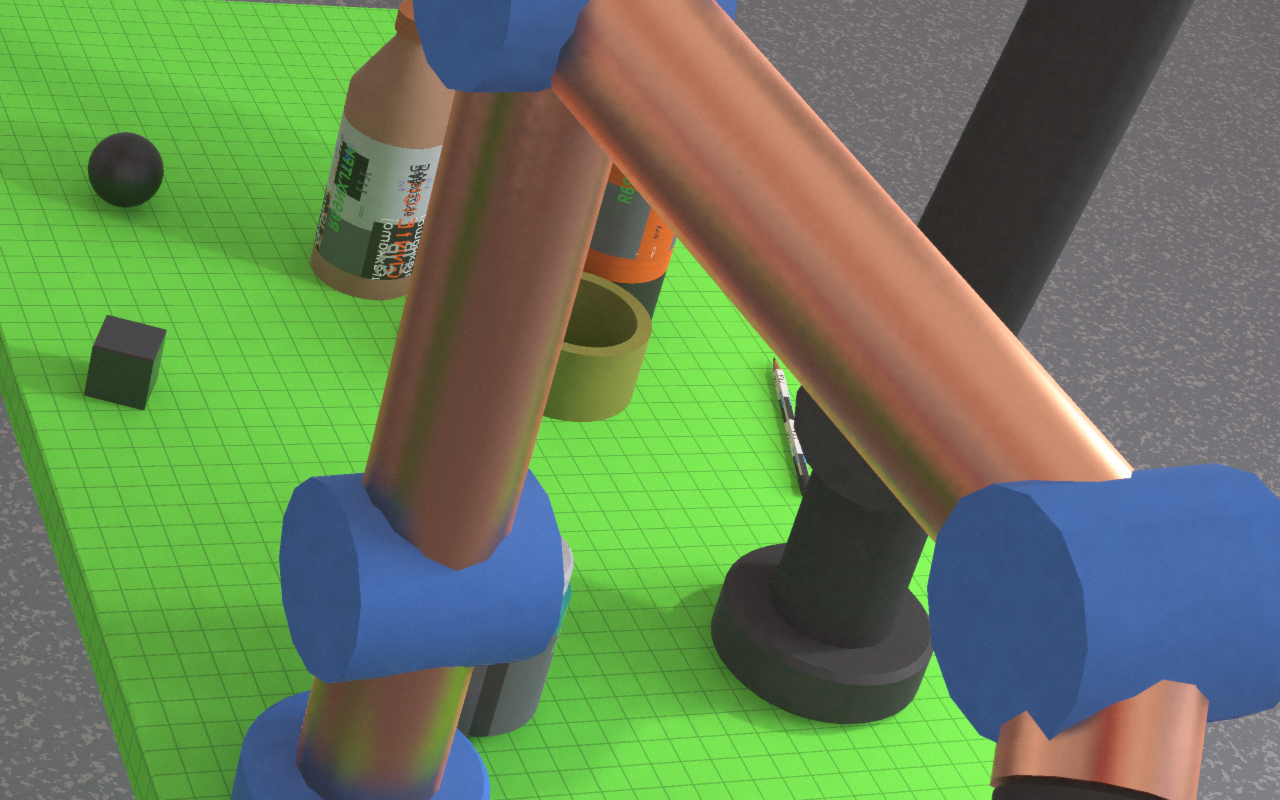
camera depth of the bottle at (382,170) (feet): 6
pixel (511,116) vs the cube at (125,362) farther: cube at (125,362)
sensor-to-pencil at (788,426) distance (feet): 6
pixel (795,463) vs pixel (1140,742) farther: pixel (795,463)
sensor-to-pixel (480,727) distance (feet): 5
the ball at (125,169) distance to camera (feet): 6
